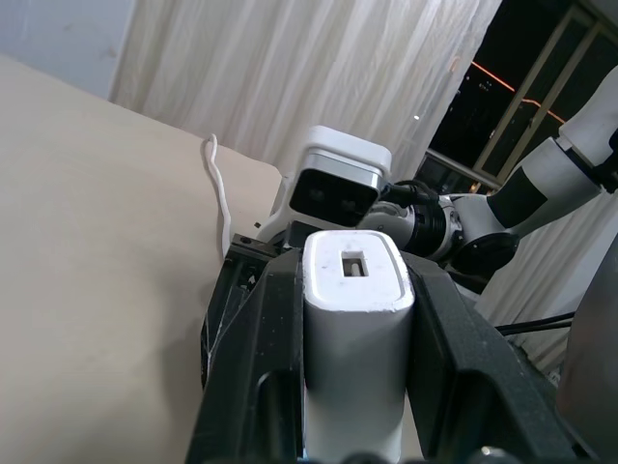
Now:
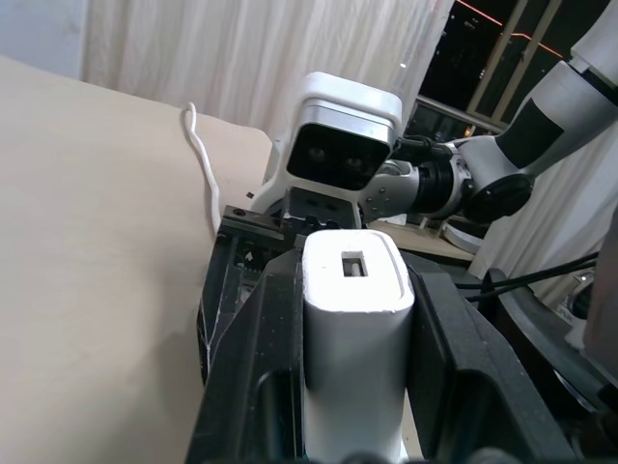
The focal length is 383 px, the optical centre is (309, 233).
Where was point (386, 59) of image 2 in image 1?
[400, 112]
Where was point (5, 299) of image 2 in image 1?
[36, 293]
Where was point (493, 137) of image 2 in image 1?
[485, 196]
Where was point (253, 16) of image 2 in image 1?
[279, 60]
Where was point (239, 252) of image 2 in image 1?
[243, 275]
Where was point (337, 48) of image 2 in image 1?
[354, 97]
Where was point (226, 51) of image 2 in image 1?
[250, 88]
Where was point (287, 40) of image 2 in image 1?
[308, 84]
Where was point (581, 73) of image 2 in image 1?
[565, 151]
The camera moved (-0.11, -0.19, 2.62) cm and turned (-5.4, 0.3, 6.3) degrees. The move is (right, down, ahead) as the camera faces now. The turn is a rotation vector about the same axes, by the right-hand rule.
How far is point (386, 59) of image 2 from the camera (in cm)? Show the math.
Same point in image 1: (400, 112)
Lens distortion: small
Corrected for the turn = (400, 112) rotated by (5.4, -0.3, -6.3) degrees = (385, 62)
Disparity in y = 62 - 59 = 3 px, too small to triangulate
Depth ≈ 154.1 cm
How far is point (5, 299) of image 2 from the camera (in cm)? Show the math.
Same point in image 1: (36, 293)
Lens distortion: small
Corrected for the turn = (36, 293) rotated by (5.4, -0.3, -6.3) degrees = (43, 286)
Disparity in x = 43 - 5 = 38 px
Pixels from centre = 43 - 309 = -266 px
Depth = (focal length · move right - pixels from centre · move ahead) / disparity = (383 · (-0.11) - (-266) · 2.62) / 38 = (-42.13 - (-696.92)) / 38 = 654.79 / 38 = 17.2 cm
